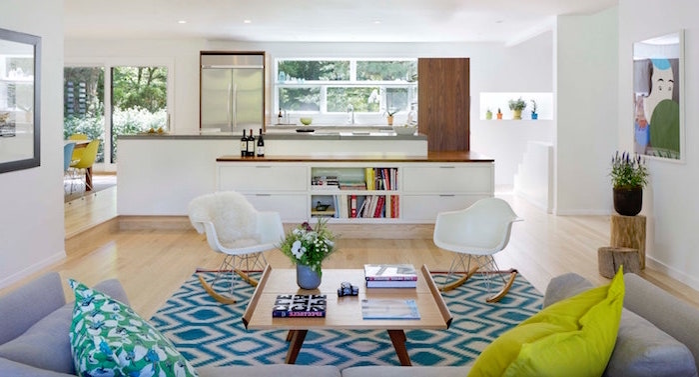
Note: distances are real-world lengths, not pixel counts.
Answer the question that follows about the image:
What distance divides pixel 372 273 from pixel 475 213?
1.56 meters

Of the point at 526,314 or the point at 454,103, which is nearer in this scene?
the point at 526,314

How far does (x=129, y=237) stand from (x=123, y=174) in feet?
2.89

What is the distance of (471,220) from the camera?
5.33 meters

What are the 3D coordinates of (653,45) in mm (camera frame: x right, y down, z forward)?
(2490, -1169, 5828)

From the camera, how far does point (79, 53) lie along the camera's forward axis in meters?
12.3

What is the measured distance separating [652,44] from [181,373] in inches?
204

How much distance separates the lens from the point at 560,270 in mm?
5902

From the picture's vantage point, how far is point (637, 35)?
6.17 m

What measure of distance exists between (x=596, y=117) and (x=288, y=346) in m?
6.52

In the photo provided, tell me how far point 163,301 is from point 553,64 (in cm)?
640

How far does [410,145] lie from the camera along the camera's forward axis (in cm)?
802

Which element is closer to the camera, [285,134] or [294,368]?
[294,368]

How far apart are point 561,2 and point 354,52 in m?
4.83

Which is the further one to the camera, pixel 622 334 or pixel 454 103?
pixel 454 103

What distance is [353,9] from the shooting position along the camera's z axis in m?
8.28

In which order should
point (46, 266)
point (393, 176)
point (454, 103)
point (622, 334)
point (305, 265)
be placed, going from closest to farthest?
1. point (622, 334)
2. point (305, 265)
3. point (46, 266)
4. point (393, 176)
5. point (454, 103)

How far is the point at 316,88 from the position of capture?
1226 cm

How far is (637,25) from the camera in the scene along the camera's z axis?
20.3 feet

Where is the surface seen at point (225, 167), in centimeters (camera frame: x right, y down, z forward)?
(-126, -21, 720)

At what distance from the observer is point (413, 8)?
8203 mm

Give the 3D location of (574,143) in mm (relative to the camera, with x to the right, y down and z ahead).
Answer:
(2899, -579, 9164)

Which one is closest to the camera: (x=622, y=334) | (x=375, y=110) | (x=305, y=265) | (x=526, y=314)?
(x=622, y=334)
